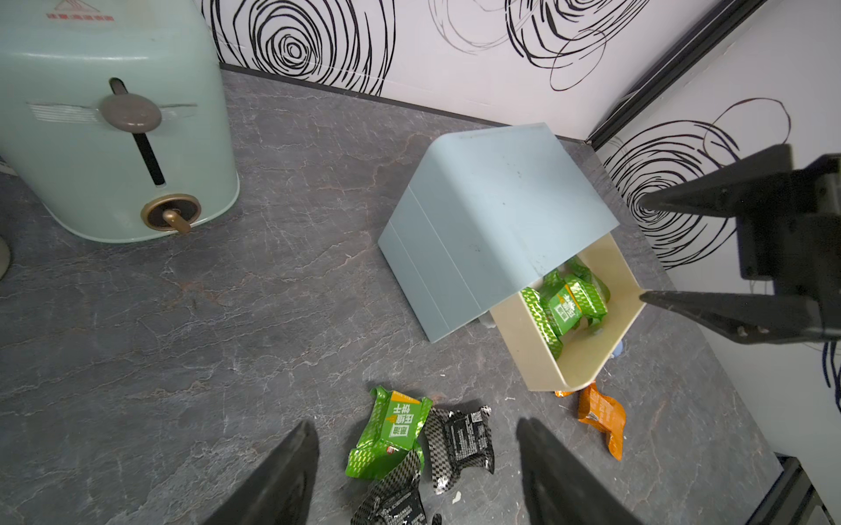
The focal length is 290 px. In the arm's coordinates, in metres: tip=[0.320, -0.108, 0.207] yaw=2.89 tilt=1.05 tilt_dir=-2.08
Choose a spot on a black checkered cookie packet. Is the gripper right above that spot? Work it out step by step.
Black checkered cookie packet: pixel (457, 432)
Spot straight below the gripper: (321, 442)
Gap right in the picture: about 0.127 m
Gap up in the picture: about 0.008 m
Picture right, in the arm's axes = (cos(yaw), sin(yaw)) = (cos(2.89), sin(2.89)) = (-0.969, 0.249)
Picture up, in the arm's axes = (-sin(yaw), cos(yaw)) = (-0.249, -0.969)
Move = gap right * picture right + gap up * picture up = 0.127 * (-0.969, 0.249) + 0.008 * (-0.249, -0.969) = (-0.125, 0.024) m
Target = tip + move = (0.320, -0.108) + (-0.125, 0.024) = (0.195, -0.084) m
Distance to move = sqrt((-0.125)^2 + 0.024^2) = 0.127 m
Lined up (within 0.02 m)? 0.127 >= 0.02, so no
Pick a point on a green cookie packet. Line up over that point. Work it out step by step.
Green cookie packet: pixel (398, 414)
Spot straight below the gripper: (321, 442)
Gap right in the picture: about 0.064 m
Gap up in the picture: about 0.021 m
Picture right, in the arm's axes = (cos(yaw), sin(yaw)) = (cos(2.89), sin(2.89)) = (-0.969, 0.249)
Picture up, in the arm's axes = (-sin(yaw), cos(yaw)) = (-0.249, -0.969)
Move = gap right * picture right + gap up * picture up = 0.064 * (-0.969, 0.249) + 0.021 * (-0.249, -0.969) = (-0.067, -0.004) m
Target = tip + move = (0.320, -0.108) + (-0.067, -0.004) = (0.253, -0.112) m
Distance to move = sqrt((-0.067)^2 + (-0.004)^2) = 0.067 m
Lined up already (within 0.02 m)? 0.067 >= 0.02, so no
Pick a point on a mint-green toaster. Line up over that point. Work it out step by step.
Mint-green toaster: pixel (118, 61)
Spot straight below the gripper: (321, 442)
Gap right in the picture: about -0.155 m
Gap up in the picture: about 0.161 m
Picture right, in the arm's axes = (cos(yaw), sin(yaw)) = (cos(2.89), sin(2.89)) = (-0.969, 0.249)
Picture up, in the arm's axes = (-sin(yaw), cos(yaw)) = (-0.249, -0.969)
Move = gap right * picture right + gap up * picture up = -0.155 * (-0.969, 0.249) + 0.161 * (-0.249, -0.969) = (0.110, -0.195) m
Target = tip + move = (0.320, -0.108) + (0.110, -0.195) = (0.430, -0.303) m
Distance to move = sqrt(0.110^2 + (-0.195)^2) = 0.224 m
Lined up already (within 0.02 m)? 0.224 >= 0.02, so no
